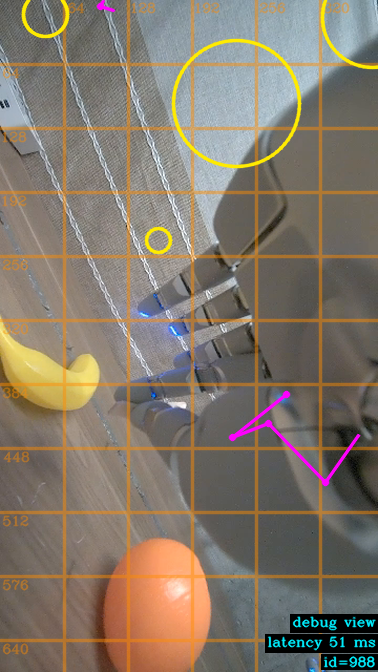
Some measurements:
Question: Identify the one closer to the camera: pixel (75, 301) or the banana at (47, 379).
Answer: The banana at (47, 379)

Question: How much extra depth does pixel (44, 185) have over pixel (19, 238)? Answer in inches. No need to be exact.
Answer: 7 inches

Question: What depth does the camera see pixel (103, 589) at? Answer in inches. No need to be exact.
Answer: 7 inches

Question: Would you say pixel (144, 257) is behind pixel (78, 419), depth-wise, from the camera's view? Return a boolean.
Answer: True

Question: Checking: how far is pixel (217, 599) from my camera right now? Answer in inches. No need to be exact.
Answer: 23 inches

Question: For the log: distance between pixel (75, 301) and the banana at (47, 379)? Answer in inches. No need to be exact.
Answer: 11 inches

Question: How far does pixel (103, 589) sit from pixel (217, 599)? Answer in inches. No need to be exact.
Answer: 23 inches

